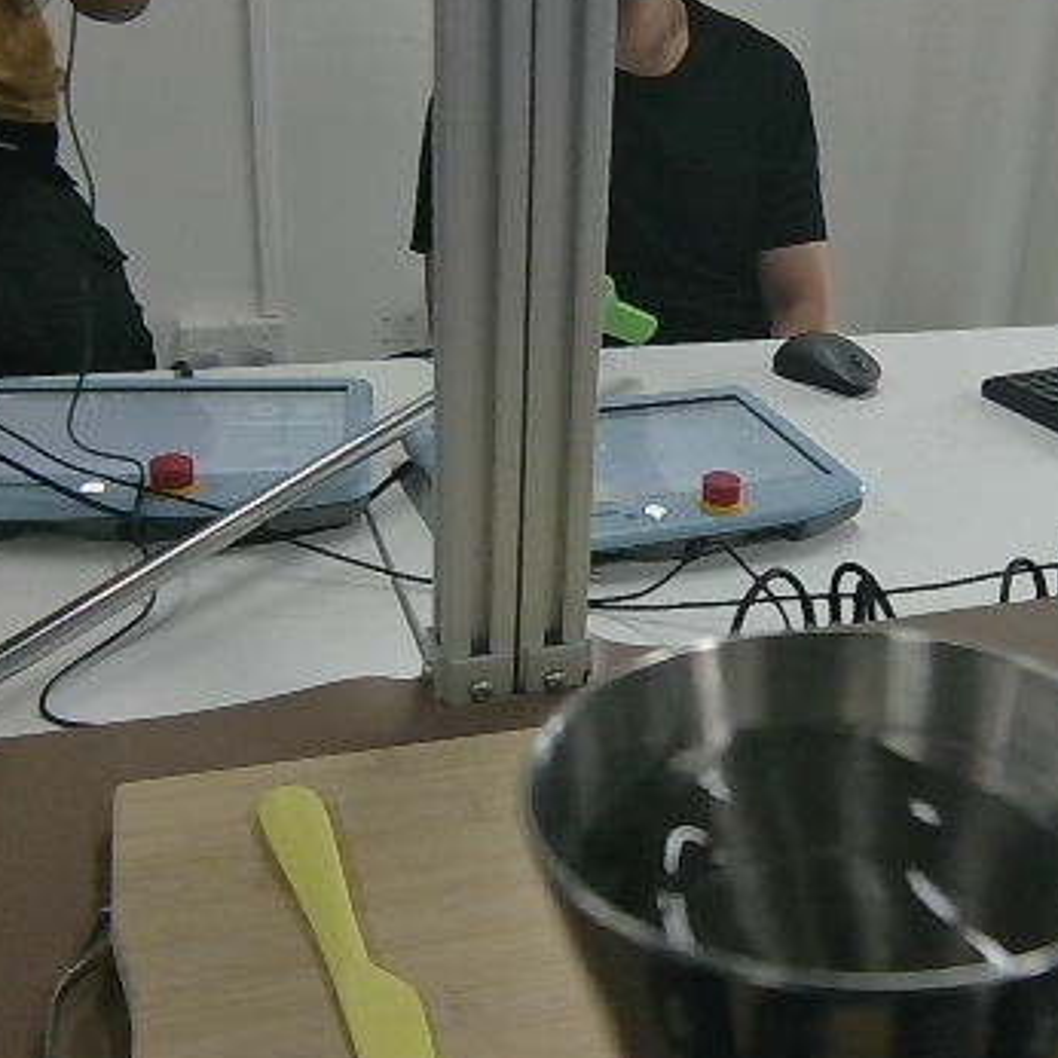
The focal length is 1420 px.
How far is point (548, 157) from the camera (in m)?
0.522
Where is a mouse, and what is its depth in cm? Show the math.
Pixel: (817, 359)
Edge pixels: (783, 346), (879, 378)
Span in the image = √((879 − 783)² + (378 − 346)²) = 101 px
Real span ≈ 9.4 cm
Distance = focal length × real span / span in the image = 1420 × 9.4 / 101 = 132.2 cm
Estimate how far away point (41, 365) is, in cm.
122.6
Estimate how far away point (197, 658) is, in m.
0.807
